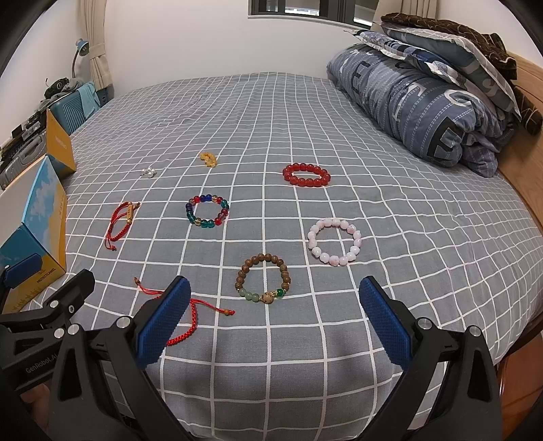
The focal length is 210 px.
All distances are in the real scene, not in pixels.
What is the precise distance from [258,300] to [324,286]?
0.071 meters

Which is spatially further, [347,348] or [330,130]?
[330,130]

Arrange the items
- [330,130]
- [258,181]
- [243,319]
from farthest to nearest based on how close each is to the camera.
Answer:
1. [330,130]
2. [258,181]
3. [243,319]

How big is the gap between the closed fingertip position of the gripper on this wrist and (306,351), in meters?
0.087

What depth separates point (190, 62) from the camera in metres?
0.871

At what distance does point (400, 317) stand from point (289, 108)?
2.542ft

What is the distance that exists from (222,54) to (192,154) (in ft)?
3.013

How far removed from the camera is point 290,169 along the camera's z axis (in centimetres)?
36.0

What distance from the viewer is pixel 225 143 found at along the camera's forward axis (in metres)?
0.449

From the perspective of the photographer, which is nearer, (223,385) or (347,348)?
(223,385)

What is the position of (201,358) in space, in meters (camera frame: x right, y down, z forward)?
(-0.068, 0.122, 0.148)

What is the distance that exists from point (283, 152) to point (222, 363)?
38.8 cm

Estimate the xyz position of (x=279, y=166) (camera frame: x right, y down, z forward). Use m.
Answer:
(0.003, -0.099, 0.373)

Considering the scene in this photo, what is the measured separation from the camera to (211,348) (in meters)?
0.156

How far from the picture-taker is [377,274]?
0.223m

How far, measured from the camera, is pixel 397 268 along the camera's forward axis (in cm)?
22.7

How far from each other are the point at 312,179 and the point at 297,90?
72.8 cm

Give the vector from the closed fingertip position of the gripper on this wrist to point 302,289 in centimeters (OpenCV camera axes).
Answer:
(2.5, 3.5, 8.2)

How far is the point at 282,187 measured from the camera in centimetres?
32.8

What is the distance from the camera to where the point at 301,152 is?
1.389 feet

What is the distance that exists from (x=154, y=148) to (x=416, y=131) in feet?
2.228

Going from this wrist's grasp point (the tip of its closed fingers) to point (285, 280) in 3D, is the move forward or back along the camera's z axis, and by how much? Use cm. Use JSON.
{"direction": "forward", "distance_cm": 8.5}

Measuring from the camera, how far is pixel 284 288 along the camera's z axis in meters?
0.207

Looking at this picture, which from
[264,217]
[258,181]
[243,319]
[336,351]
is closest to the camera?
[336,351]

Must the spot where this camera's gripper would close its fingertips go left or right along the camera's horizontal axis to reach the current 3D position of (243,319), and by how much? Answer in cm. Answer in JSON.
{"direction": "left", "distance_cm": 3.3}

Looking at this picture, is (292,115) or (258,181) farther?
(292,115)

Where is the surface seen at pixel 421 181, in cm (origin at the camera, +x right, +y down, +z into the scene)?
(29.9, -8.3, 35.4)
